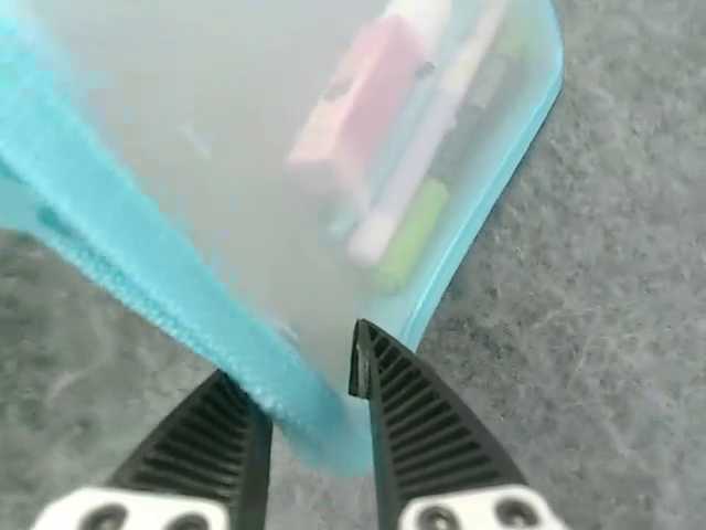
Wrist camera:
- I'm trying to figure out if the spot at pixel (414,442) or the spot at pixel (511,287) is closer to the camera. Which?
- the spot at pixel (414,442)
- Along the viewing direction, how far away is the spot at pixel (456,511)?
- 2.9 inches
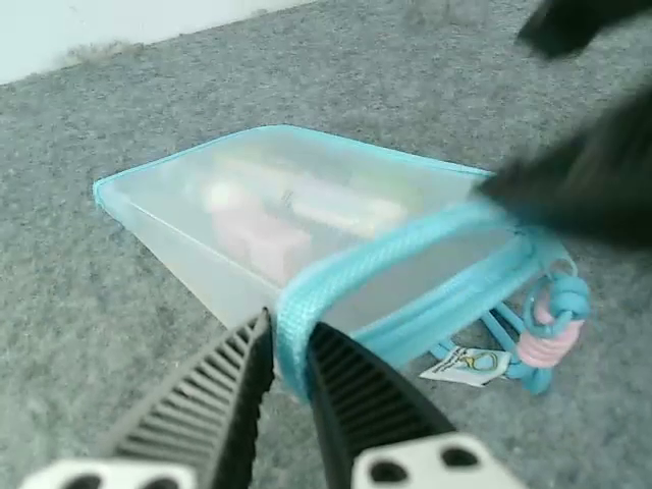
- I'm trying to figure out if the spot at pixel (151,96) or the spot at pixel (60,200) is closer to the camera. Which?
- the spot at pixel (60,200)
- Along the viewing direction, how far away is the spot at pixel (357,136)?
- 12.3 inches
